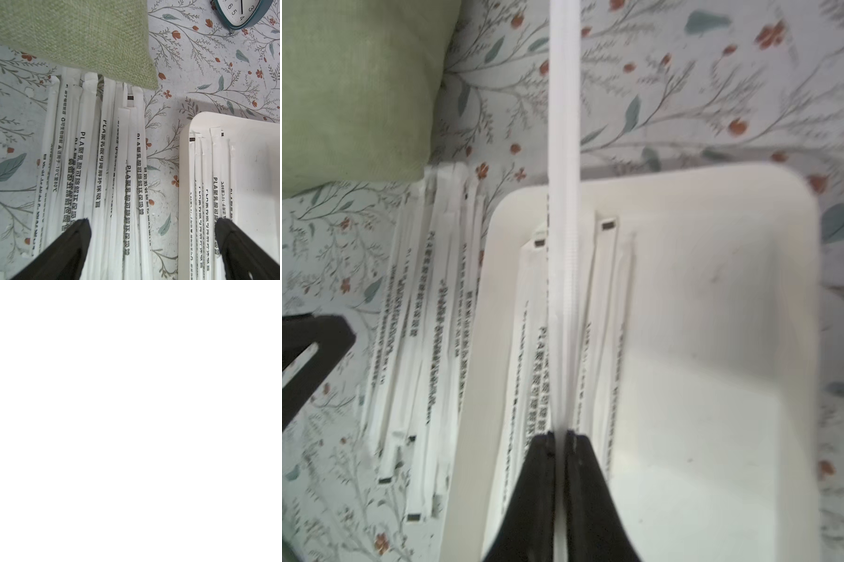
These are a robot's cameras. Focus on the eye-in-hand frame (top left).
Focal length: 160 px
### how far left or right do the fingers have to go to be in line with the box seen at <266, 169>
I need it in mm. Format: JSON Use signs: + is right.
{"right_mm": 173}

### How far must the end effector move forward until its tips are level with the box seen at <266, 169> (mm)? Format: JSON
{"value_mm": 138}

